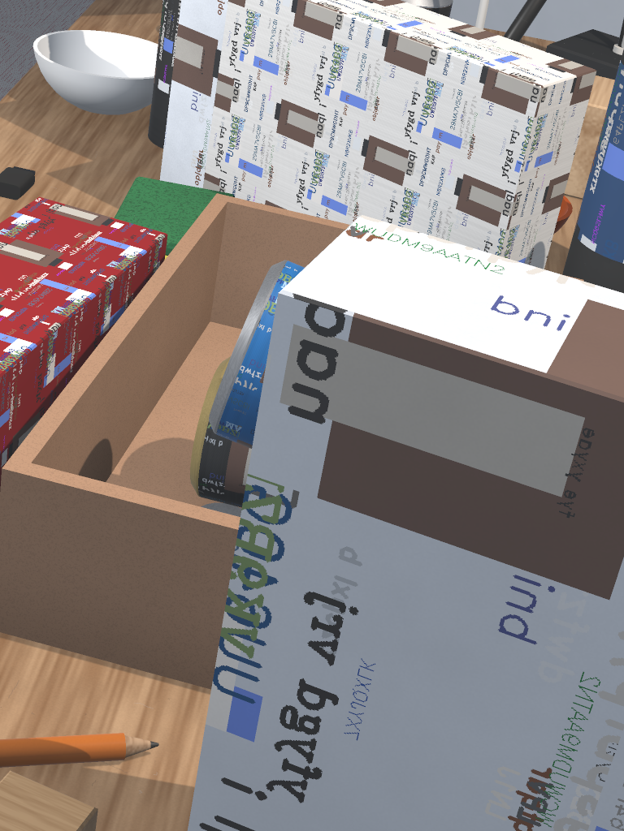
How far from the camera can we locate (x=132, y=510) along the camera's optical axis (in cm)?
54.2

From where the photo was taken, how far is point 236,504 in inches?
26.03

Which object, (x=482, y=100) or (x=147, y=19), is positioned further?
(x=147, y=19)

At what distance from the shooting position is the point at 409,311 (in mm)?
368

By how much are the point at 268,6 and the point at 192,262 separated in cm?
18.7

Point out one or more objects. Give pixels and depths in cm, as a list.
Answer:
- plug [15,182]: 93.8 cm
- box [396,121]: 81.9 cm

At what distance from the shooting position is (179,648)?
1.862ft

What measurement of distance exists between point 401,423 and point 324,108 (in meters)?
0.507

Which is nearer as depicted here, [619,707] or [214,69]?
[619,707]

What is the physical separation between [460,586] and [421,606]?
0.044 ft

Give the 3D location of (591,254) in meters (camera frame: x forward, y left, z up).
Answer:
(0.917, -0.171, 0.099)

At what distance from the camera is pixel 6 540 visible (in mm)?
560

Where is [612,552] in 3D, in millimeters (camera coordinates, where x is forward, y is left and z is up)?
(364, -73, -33)

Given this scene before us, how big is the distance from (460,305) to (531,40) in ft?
3.804

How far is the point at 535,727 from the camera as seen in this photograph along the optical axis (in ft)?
1.294

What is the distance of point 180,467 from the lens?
69.9 centimetres

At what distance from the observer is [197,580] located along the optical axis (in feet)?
1.807

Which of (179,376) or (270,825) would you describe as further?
(179,376)
